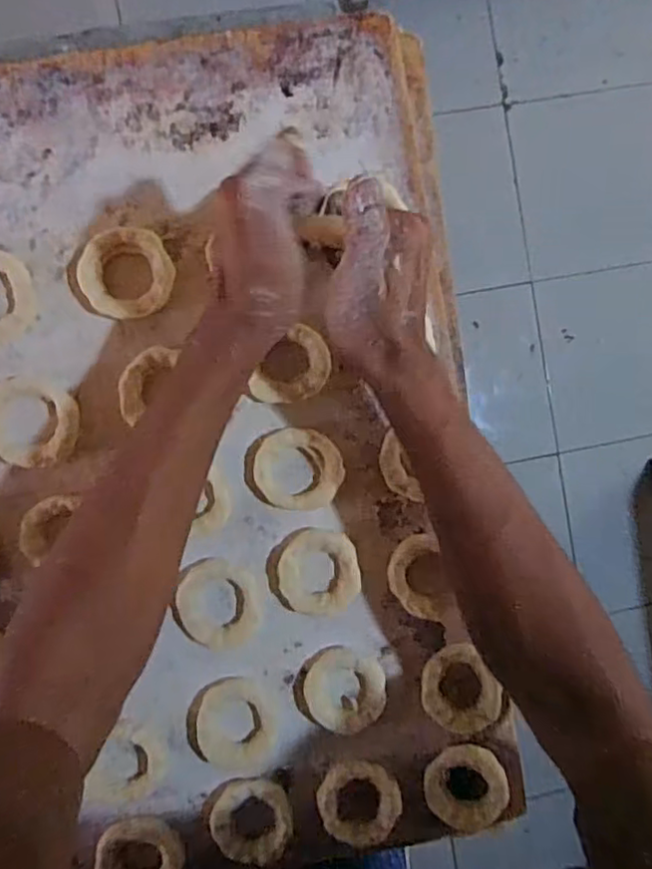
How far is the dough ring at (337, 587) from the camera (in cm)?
45.8
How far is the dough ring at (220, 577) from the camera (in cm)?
45.3
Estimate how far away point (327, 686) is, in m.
0.462
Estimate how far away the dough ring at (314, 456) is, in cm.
45.5
